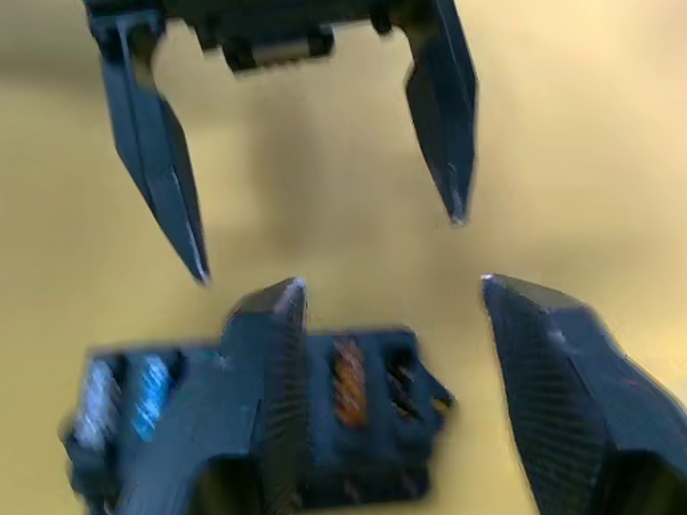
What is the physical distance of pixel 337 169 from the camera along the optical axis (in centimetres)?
19.9

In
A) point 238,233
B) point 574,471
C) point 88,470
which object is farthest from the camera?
point 238,233

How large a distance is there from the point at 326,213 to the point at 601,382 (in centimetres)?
13.7

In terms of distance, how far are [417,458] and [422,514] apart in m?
0.018

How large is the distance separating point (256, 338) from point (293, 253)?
0.111 meters

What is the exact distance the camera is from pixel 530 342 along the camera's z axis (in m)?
0.079

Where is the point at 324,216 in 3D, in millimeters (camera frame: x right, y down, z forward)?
(-7, -15, 191)

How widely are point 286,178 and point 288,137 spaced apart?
1.9cm

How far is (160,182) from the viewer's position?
0.135m

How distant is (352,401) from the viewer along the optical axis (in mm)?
138

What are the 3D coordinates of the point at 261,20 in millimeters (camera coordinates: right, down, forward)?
(-26, -74, 162)

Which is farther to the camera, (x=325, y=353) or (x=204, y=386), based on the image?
(x=325, y=353)

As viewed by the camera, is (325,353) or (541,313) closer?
(541,313)

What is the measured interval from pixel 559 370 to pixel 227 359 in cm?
4.4

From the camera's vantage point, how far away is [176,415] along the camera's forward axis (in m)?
0.063

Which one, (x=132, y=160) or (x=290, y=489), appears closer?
(x=290, y=489)

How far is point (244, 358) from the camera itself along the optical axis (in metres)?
0.070

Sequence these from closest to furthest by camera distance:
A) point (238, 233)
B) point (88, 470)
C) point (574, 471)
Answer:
point (574, 471), point (88, 470), point (238, 233)

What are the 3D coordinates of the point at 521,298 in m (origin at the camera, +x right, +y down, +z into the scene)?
(0.028, 0.007, 0.084)

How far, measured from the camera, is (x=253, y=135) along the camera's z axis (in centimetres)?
20.5

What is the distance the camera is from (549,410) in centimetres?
7.2

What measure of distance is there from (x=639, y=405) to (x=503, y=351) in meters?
0.033

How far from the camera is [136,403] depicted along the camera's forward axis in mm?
138
